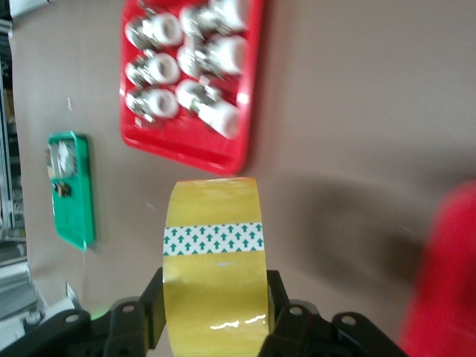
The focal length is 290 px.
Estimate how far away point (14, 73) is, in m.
1.22
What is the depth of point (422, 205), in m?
0.26
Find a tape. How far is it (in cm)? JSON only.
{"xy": [216, 282], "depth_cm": 13.6}
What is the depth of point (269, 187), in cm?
37.1
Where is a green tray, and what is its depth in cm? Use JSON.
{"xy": [70, 178], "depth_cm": 87.2}
